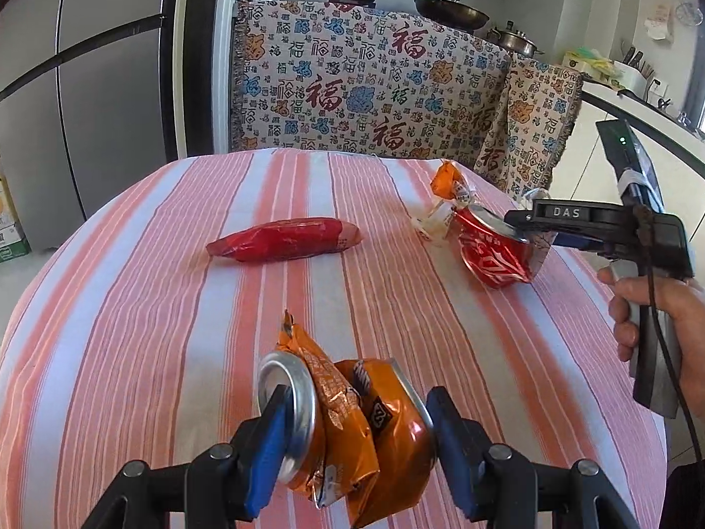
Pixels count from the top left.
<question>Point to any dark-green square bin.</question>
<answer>I can't spot any dark-green square bin.</answer>
<question>Give the pixel coordinates of an orange snack wrapper.</question>
<answer>(338, 389)</answer>
<question>Give the pixel coordinates of a crushed orange can.</question>
<answer>(396, 445)</answer>
<question>Where in the image do you see a patterned blanket, and how far from the camera (in cm)?</question>
<answer>(365, 86), 82.7 centimetres</answer>
<question>What width must the gripper clear to close on the red snack packet @ (285, 240) (cm)?</question>
<answer>3.4 centimetres</answer>
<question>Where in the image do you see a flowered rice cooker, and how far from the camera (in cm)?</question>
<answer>I'd need a view that shows the flowered rice cooker, and this one doesn't.</answer>
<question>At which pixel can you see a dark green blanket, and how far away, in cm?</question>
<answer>I don't see the dark green blanket anywhere in the frame.</answer>
